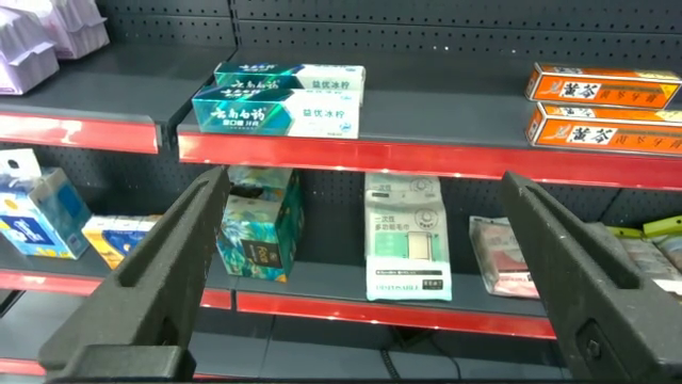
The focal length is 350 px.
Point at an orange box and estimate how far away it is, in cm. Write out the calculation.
Pixel: (612, 129)
Opposite edges: (603, 151), (606, 108)
Size in the image = √((606 - 603)² + (151 - 108)²) = 43 px
Physical size ≈ 5.2 cm
Distance from the camera = focal length · physical size / size in the image = 350 · 5.2 / 43 = 42.3 cm
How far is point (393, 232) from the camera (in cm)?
73.2
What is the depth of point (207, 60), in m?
0.61
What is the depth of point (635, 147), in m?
0.42
